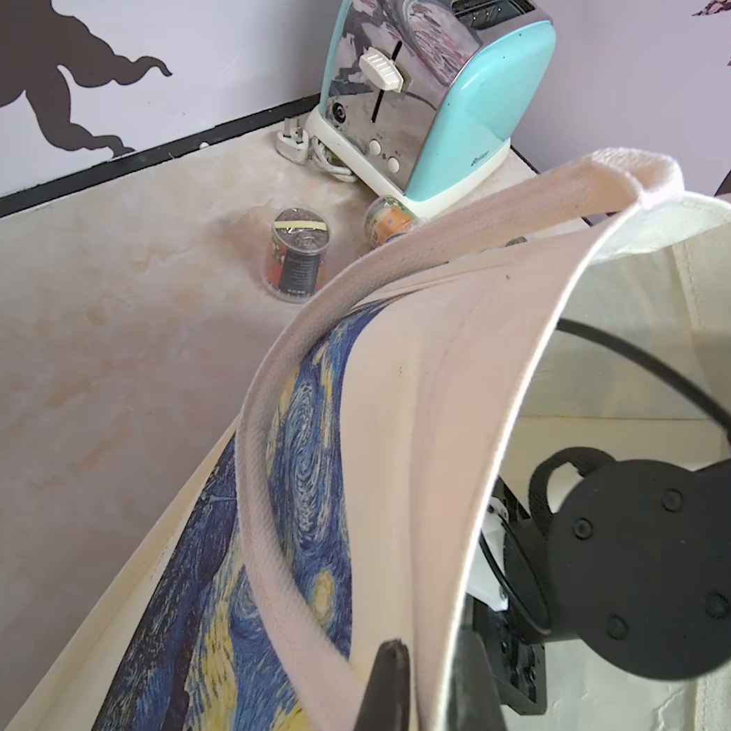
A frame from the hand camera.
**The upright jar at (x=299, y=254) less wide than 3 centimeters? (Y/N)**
N

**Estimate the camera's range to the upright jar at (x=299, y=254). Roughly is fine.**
approx. 17 inches

